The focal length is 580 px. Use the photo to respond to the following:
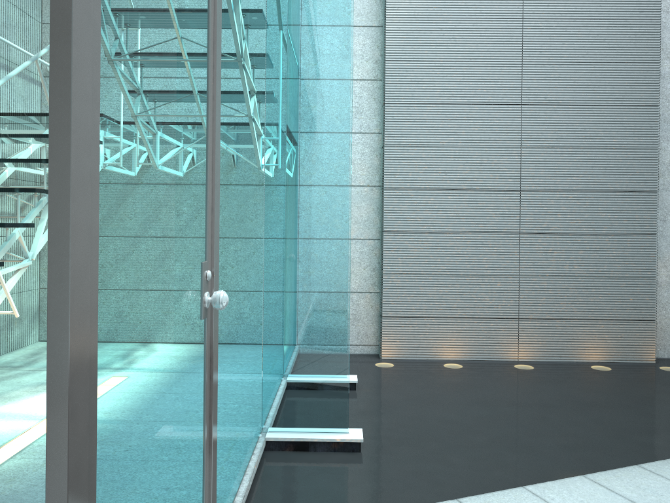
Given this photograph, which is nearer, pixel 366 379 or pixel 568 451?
pixel 568 451

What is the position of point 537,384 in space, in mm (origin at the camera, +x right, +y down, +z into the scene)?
(1251, 947, 3583)

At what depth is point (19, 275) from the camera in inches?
104

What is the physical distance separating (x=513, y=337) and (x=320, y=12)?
277cm

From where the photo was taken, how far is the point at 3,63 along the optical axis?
3.93m

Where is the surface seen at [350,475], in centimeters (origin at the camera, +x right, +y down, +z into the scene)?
(6, 94, 224)

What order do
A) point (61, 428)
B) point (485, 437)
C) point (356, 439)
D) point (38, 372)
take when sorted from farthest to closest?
point (38, 372) > point (485, 437) > point (356, 439) > point (61, 428)

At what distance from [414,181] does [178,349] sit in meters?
3.18

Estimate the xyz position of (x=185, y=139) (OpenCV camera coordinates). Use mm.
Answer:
(-327, -200, 1269)

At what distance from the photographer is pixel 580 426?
2825mm

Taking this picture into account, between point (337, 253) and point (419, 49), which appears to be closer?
point (337, 253)

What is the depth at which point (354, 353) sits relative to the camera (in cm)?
440

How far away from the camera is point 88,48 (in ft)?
2.49

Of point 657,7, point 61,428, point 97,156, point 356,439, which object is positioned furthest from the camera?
point 657,7

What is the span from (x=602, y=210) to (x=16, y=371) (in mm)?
4062

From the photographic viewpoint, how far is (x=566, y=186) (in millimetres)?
4211

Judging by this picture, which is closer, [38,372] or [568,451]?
[568,451]

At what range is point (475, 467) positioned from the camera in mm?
2320

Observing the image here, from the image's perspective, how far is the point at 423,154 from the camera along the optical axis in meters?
4.21

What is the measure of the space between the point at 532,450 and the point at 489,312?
1755 millimetres

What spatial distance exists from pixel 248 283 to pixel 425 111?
2.55 m

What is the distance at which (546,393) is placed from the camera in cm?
340

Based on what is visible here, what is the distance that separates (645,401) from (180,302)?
9.86ft
